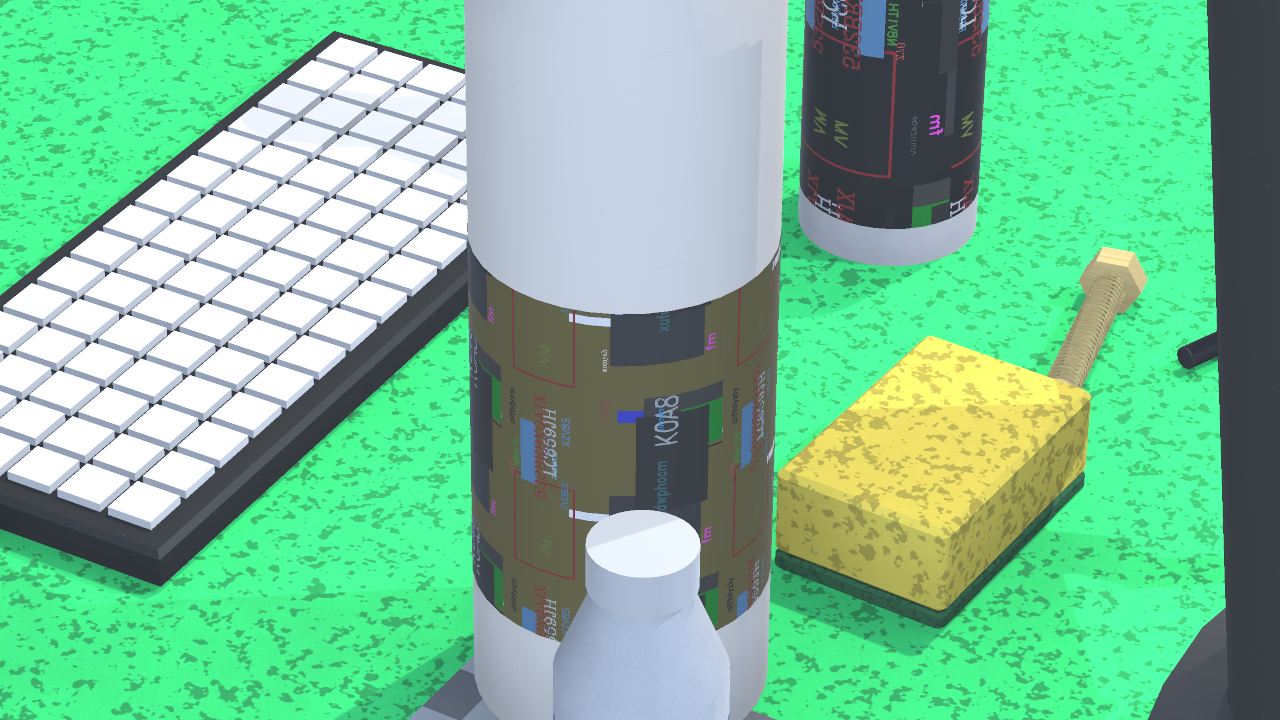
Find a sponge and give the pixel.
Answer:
(932, 481)

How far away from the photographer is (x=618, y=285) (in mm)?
1204

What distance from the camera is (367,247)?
1495 mm

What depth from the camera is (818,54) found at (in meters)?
1.491

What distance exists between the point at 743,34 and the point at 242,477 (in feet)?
0.946

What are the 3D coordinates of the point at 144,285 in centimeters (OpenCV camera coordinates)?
(-16.4, -2.5, 147.4)

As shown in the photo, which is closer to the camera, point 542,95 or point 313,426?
point 542,95

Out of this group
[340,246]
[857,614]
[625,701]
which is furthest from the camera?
[340,246]

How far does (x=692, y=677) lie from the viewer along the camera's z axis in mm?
1165

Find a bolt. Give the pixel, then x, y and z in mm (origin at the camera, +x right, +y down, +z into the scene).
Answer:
[1098, 311], at (152, -16, 1471)

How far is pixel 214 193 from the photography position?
1.525 m

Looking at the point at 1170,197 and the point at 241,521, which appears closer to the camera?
the point at 241,521

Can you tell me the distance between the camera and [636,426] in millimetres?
1230

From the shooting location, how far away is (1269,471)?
100.9cm

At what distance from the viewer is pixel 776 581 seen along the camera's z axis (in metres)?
1.369

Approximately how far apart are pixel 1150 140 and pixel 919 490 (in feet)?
0.945

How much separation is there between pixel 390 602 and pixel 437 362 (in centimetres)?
13.2

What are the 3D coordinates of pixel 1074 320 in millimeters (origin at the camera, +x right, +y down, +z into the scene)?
(144, -13, 1471)

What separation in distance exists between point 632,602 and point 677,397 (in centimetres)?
9.3
